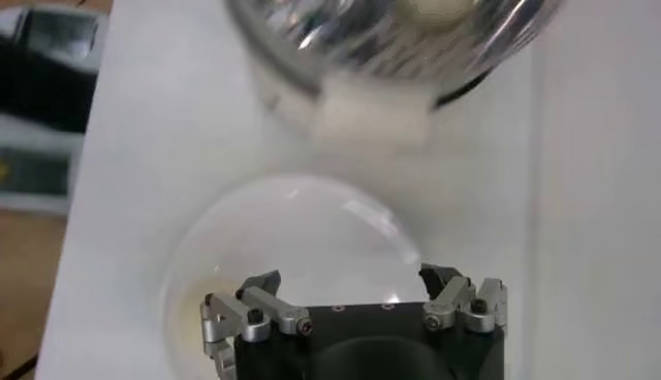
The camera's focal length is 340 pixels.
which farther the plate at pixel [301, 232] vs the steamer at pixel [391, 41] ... the plate
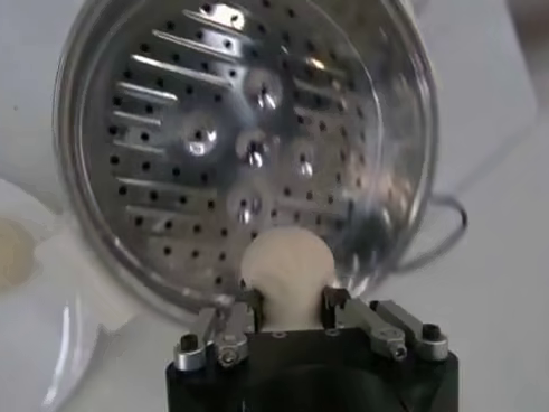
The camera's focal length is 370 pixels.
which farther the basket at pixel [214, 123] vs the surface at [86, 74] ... the basket at pixel [214, 123]
